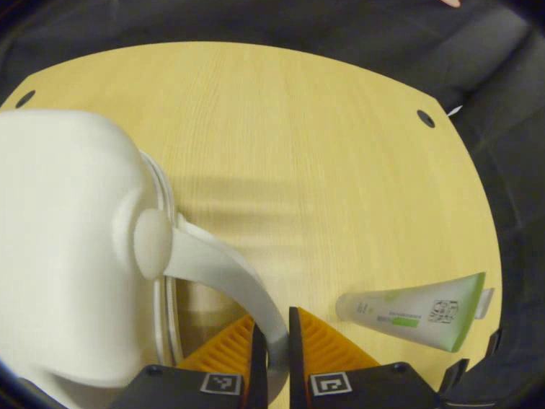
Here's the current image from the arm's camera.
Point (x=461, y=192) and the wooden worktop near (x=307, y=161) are 32 cm apart.
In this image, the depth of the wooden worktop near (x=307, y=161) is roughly 25 cm.
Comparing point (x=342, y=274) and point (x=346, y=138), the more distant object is point (x=346, y=138).
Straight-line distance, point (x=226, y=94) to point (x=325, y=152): 16 cm.
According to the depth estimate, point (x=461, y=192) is 32 cm from the camera.
